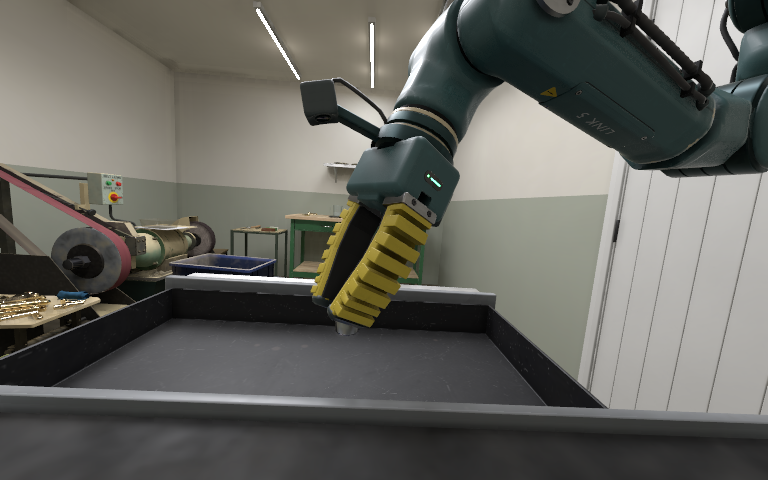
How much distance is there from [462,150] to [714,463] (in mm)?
3392

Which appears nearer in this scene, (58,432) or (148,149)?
(58,432)

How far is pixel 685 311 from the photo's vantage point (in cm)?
86.9

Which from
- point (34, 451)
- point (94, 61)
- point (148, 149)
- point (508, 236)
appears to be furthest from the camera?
point (148, 149)

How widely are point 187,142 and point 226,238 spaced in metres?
1.343

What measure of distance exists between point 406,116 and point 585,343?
1.458m

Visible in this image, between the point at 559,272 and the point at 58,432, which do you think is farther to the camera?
the point at 559,272

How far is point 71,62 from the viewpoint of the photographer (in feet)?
7.845

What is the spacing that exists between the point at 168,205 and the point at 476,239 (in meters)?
3.828

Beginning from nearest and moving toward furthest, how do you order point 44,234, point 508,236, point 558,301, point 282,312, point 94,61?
point 282,312
point 558,301
point 508,236
point 44,234
point 94,61

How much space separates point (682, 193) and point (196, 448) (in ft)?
4.344

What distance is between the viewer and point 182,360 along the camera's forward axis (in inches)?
15.62

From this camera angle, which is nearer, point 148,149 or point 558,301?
point 558,301

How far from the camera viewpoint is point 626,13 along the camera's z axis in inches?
7.06

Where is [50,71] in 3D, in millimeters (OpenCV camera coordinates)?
(-2682, -1355, 2244)

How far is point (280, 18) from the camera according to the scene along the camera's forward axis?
7.773ft

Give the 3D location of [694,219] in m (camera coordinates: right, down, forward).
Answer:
(0.957, -0.063, 0.860)

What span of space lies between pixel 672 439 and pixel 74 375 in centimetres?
59.5

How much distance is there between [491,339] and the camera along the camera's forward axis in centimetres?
52.3

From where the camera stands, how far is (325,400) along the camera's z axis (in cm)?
17.0

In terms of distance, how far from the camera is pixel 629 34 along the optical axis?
18.7cm

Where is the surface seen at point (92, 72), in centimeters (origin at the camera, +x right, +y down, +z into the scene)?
(-268.4, -154.2, 256.9)

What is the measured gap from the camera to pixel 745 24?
13.82 inches
